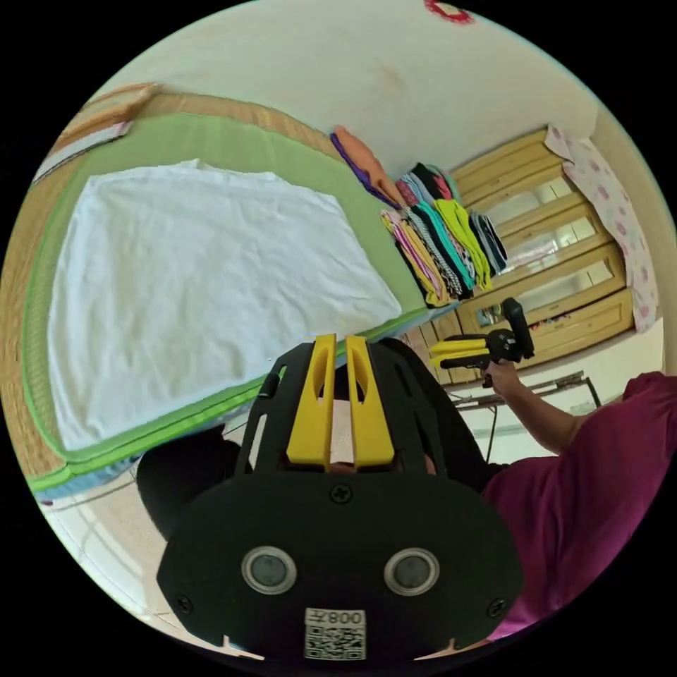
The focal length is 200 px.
Report the depth value at pixel (x=399, y=181). [centimetres] Number only.
133.0
Tell which is farther away: pixel (x=410, y=180) or pixel (x=328, y=205).
pixel (x=410, y=180)
What distance separates pixel (x=279, y=345) from the camera (centimetres)? Number only.
31.9
Which is closer to the camera if you compare pixel (x=216, y=232) and pixel (x=449, y=285)?
pixel (x=216, y=232)
Pixel (x=329, y=221) closer than 30 cm to the lens? True or false?
false
